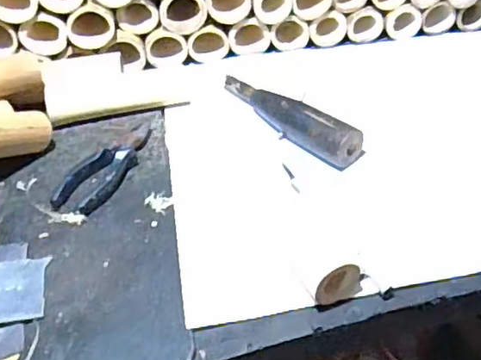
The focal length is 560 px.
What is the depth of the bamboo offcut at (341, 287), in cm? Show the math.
Opposite edges: (314, 294), (363, 275)
True size across the line of sight ≈ 4.8 cm
Size in pixels = √((363 - 314)² + (294 - 275)²) = 53 px
Depth = focal length × true size / size in pixels = 560 × 4.8 / 53 = 50.7 cm
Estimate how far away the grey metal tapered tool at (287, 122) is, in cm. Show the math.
Opposite edges: (224, 86), (362, 155)
True size across the line of sight ≈ 19.5 cm
Size in pixels = √((362 - 224)² + (155 - 86)²) = 154 px
Depth = focal length × true size / size in pixels = 560 × 19.5 / 154 = 70.9 cm
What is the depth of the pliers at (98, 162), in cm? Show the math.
Opposite edges: (57, 211), (141, 127)
True size across the line of sight ≈ 13.7 cm
Size in pixels = √((141 - 57)² + (211 - 127)²) = 119 px
Depth = focal length × true size / size in pixels = 560 × 13.7 / 119 = 64.5 cm
